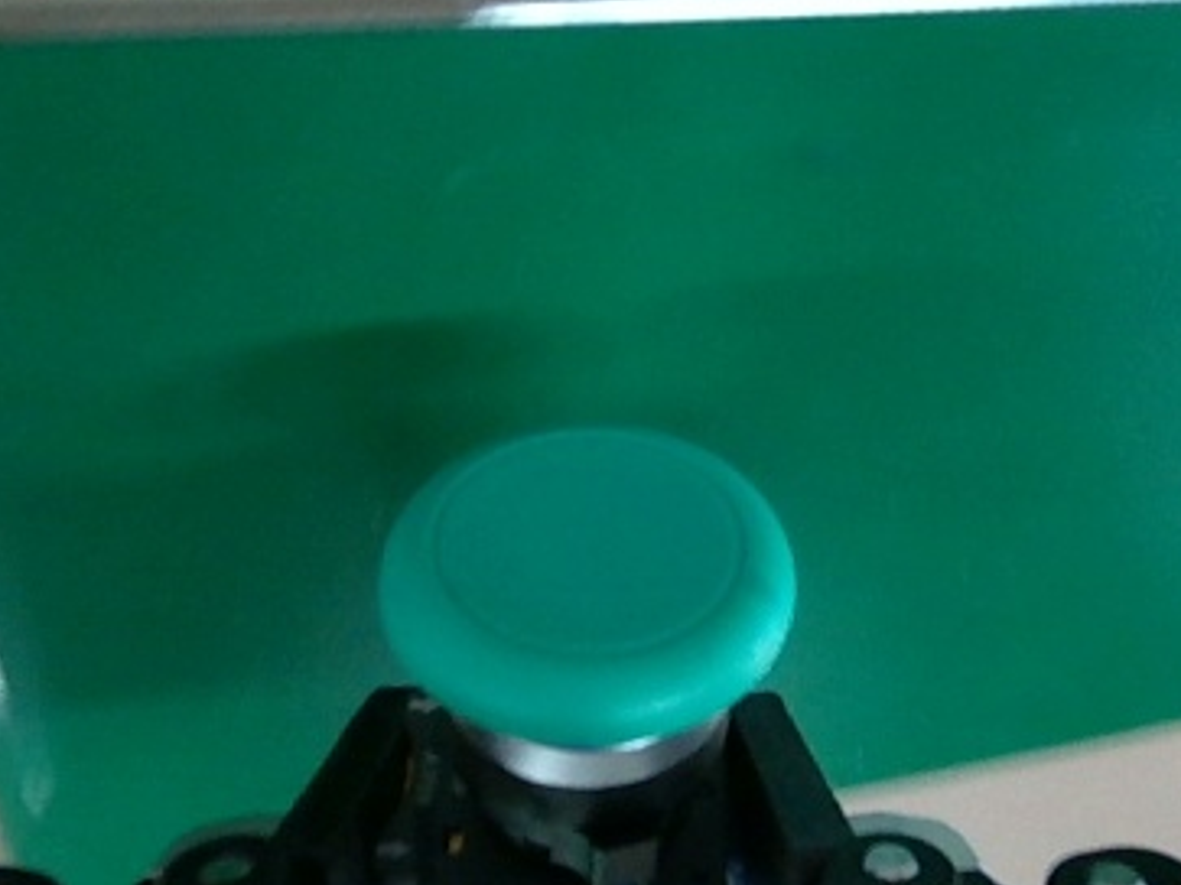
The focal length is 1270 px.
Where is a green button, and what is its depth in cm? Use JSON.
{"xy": [590, 587], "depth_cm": 12.6}
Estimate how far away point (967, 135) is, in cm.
17.1
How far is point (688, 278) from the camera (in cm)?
17.0
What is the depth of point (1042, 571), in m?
0.214
